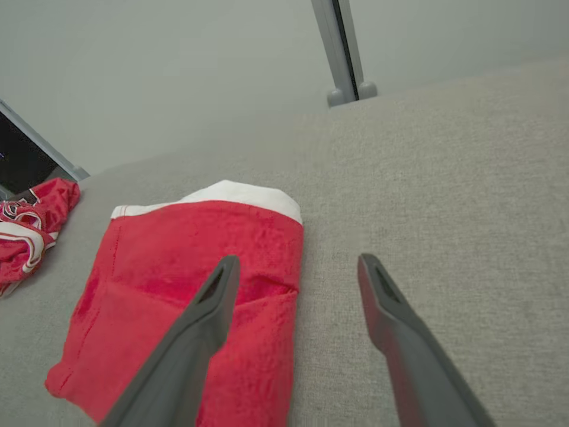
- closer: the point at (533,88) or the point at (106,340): The point at (106,340)
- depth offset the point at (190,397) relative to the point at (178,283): -12.3 cm
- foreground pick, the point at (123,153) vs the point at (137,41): The point at (137,41)
